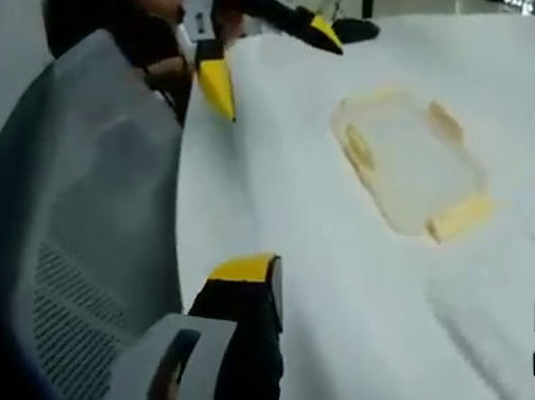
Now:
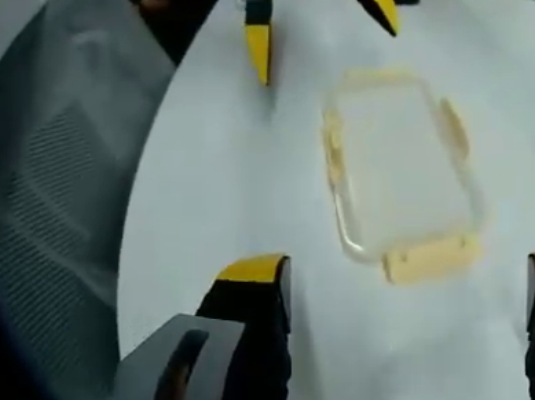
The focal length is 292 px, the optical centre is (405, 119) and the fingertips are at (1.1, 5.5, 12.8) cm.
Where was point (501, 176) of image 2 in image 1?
[492, 151]
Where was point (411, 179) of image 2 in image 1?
[425, 165]
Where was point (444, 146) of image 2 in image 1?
[439, 138]
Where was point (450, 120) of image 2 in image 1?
[440, 117]
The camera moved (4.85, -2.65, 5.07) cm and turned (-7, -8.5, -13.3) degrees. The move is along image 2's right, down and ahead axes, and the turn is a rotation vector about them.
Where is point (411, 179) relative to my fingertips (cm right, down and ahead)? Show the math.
In image 1: (425, 165)
Lens distortion: small
Without the rotation = (425, 165) rotated by (7, 8.5, 13.3) degrees = (461, 138)
Disparity in x = 461 - 411 = 50 px
Pixels from centre = 461 - 405 = 56 px
Depth = (focal length * move right - pixels from centre * move ahead) / disparity = (292 * 4.85 - 56 * 5.07) / 50 = (1416.2 - 283.92) / 50 = 1132.28 / 50 = 22.6 cm
Right of the camera = (x - centre x) * depth / focal length = (411 - 405) * 22.6 / 292 = 0.5 cm
Down from the camera = (y - centre y) * depth / focal length = (179 - 119) * 22.6 / 292 = 4.6 cm
From the fingertips = (right, down, depth) - fingertips = (0.5, 4.6, 22.6) - (1.1, 5.5, 12.8) = (-0.6, -0.9, 9.8) cm
If I closed now, would that point be between the fingertips? no
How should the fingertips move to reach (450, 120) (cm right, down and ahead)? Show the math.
In image 1: (440, 117)
Lens distortion: small
Without the rotation = (440, 117) rotated by (7, 8.5, 13.3) degrees = (489, 94)
Disparity in x = 489 - 450 = 39 px
Pixels from centre = 489 - 405 = 84 px
Depth = (focal length * move right - pixels from centre * move ahead) / disparity = (292 * 4.85 - 84 * 5.07) / 39 = (1416.2 - 425.88) / 39 = 990.32 / 39 = 25.4 cm
Right of the camera = (x - centre x) * depth / focal length = (450 - 405) * 25.4 / 292 = 3.9 cm
Down from the camera = (y - centre y) * depth / focal length = (120 - 119) * 25.4 / 292 = 0.1 cm
From the fingertips = (right, down, depth) - fingertips = (3.9, 0.1, 25.4) - (1.1, 5.5, 12.8) = (2.8, -5.4, 12.6) cm
If I closed now, would that point be between the fingertips? no
